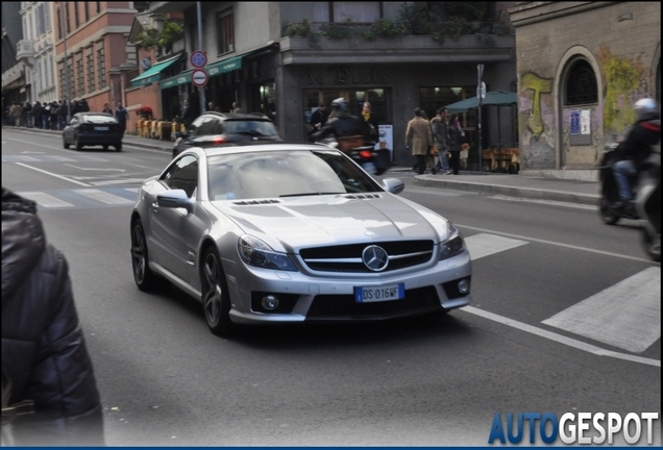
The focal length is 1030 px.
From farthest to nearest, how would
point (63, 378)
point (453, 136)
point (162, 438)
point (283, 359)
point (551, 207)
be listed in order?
1. point (453, 136)
2. point (551, 207)
3. point (283, 359)
4. point (162, 438)
5. point (63, 378)

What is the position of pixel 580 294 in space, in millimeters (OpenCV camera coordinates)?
(2204, 615, 9102)

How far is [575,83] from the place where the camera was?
23.4 meters

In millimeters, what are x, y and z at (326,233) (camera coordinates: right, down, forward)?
(-33, 63, 7305)

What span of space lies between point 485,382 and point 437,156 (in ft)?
75.0

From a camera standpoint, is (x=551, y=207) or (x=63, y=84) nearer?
(x=551, y=207)

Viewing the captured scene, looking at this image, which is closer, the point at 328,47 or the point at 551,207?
the point at 551,207

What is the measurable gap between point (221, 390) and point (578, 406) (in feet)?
6.81

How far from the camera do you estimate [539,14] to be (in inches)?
952

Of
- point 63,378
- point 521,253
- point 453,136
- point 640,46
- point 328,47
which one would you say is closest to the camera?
point 63,378

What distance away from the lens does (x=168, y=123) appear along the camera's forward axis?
4409cm

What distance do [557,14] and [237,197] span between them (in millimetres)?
16889

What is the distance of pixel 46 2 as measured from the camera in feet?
98.2

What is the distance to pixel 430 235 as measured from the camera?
7559 millimetres

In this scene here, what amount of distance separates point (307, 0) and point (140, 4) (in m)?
30.0

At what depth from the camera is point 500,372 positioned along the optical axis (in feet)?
21.3

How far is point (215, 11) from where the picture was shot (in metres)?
35.4

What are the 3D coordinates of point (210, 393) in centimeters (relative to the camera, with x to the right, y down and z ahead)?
(-72, 100, 607)

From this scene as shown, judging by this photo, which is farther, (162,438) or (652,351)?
(652,351)

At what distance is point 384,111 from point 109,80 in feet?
78.3

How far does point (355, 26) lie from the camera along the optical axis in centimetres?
3447

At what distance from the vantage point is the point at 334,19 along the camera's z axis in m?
35.0

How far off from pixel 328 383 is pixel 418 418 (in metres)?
0.92
